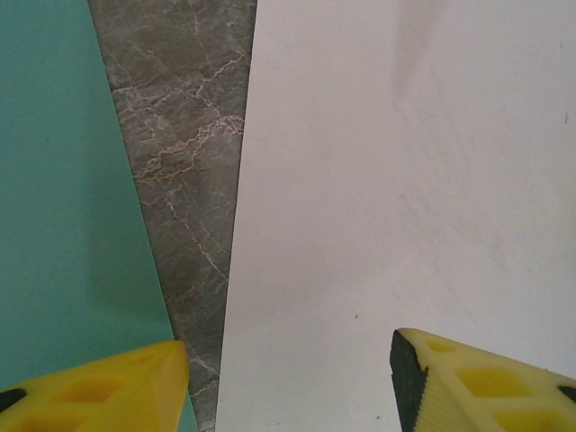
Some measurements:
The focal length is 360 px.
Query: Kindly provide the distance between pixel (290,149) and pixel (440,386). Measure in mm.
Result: about 72 mm
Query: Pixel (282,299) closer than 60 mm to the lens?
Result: no
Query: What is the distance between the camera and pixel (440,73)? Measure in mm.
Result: about 124 mm
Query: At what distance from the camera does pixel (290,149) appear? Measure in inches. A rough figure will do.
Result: about 4 in
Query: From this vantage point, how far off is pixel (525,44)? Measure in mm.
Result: about 137 mm
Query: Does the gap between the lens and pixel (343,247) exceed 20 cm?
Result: no
